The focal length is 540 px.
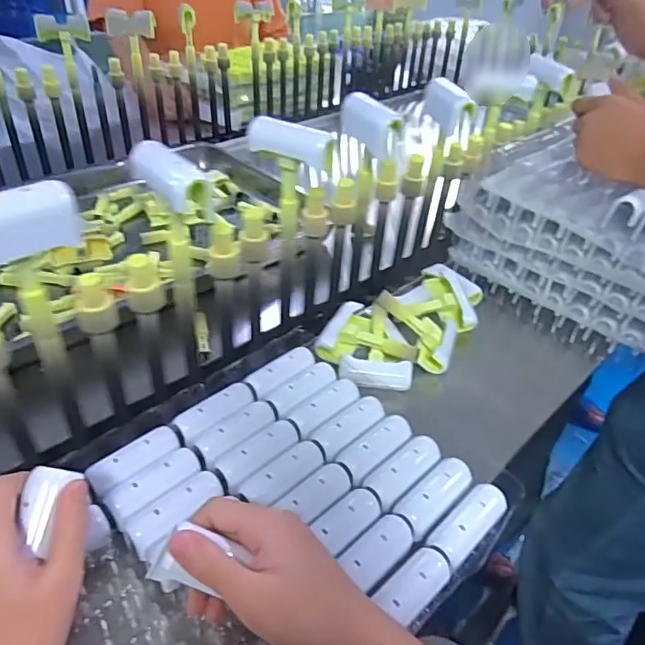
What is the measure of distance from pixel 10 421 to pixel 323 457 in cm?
24.7

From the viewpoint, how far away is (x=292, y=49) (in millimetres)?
1172

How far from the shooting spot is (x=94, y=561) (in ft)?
1.24

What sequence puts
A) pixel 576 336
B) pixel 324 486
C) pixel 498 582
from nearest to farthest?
pixel 324 486 → pixel 576 336 → pixel 498 582

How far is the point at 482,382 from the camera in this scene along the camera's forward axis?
79.8 cm

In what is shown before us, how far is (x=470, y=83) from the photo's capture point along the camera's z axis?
1479 millimetres

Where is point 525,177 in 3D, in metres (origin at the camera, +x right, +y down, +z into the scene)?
(0.246, -0.175, 0.654)

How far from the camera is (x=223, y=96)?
43.09 inches

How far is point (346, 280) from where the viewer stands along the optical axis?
637 mm

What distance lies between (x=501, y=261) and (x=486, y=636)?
949mm

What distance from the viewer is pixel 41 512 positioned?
13.28 inches

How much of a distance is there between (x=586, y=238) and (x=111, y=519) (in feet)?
1.80

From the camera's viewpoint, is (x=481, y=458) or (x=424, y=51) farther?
(x=424, y=51)

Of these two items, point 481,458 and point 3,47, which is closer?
point 481,458

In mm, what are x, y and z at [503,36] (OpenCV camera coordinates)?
(476, -752, 1420)

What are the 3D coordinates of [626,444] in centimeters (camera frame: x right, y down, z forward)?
(39.2, 15.7, 69.6)

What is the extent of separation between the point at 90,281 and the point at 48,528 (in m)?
0.17

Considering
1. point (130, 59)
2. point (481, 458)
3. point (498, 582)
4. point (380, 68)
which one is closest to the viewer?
point (481, 458)

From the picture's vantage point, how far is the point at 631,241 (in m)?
0.57

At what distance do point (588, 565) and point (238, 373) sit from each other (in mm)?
616

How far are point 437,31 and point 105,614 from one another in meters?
1.52

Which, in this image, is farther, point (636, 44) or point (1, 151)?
point (1, 151)

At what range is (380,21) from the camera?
50.79 inches
